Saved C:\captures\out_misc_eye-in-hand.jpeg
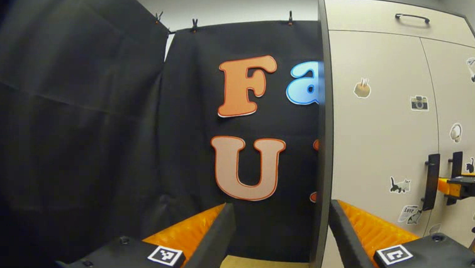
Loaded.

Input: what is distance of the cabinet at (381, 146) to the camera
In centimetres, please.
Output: About 34.3cm.
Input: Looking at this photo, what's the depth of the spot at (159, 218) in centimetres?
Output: About 87.6cm.
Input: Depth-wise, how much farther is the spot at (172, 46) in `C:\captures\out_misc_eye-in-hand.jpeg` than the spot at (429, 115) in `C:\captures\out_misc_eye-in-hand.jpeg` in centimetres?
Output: About 72.6cm.
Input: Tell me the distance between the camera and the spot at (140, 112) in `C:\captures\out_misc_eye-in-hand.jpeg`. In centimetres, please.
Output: About 91.4cm.
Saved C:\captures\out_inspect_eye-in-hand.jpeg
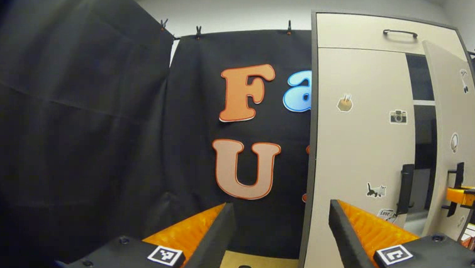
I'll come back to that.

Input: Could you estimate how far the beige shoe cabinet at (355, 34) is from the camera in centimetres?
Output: About 42.9cm.
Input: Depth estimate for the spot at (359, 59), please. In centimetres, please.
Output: About 42.2cm.
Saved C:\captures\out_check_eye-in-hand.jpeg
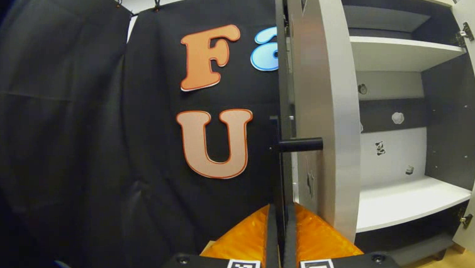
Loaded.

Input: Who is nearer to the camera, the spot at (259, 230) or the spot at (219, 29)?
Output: The spot at (259, 230).
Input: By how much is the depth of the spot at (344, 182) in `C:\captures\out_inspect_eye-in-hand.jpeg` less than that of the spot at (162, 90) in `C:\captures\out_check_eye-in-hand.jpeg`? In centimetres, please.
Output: 22.8cm.
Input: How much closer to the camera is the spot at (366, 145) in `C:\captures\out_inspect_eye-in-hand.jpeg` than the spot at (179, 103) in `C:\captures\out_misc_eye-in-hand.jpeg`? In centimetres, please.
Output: 58.4cm.
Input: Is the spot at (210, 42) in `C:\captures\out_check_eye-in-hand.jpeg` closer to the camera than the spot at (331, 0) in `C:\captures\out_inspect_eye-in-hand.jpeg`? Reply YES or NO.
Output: YES.
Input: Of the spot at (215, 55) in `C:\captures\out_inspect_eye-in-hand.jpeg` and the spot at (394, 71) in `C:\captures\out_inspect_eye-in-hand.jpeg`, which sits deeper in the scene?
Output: The spot at (215, 55) in `C:\captures\out_inspect_eye-in-hand.jpeg`.
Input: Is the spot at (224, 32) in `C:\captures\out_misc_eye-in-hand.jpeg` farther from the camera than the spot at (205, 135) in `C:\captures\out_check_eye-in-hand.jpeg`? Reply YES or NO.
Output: YES.
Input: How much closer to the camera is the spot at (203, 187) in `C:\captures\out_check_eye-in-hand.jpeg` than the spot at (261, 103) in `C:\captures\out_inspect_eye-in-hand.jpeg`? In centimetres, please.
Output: 31.4cm.
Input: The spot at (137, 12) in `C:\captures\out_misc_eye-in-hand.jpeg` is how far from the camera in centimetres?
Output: About 80.3cm.
